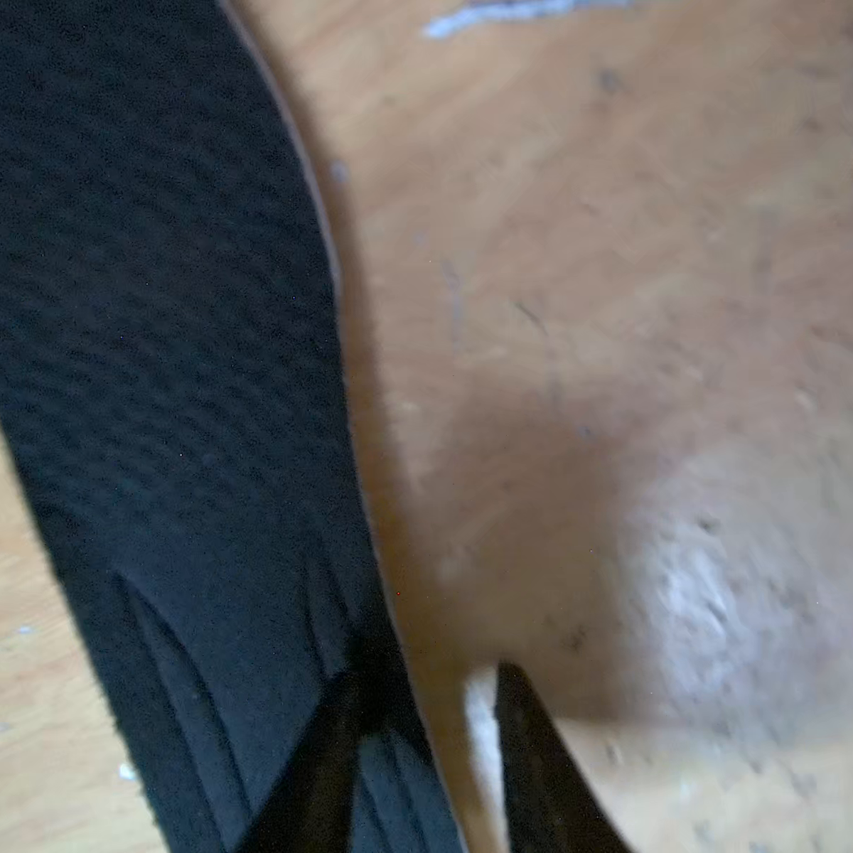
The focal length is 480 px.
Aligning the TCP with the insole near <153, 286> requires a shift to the left.
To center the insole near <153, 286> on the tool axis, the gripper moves 5 cm to the left and 7 cm up.
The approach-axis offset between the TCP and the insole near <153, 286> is 3 cm.
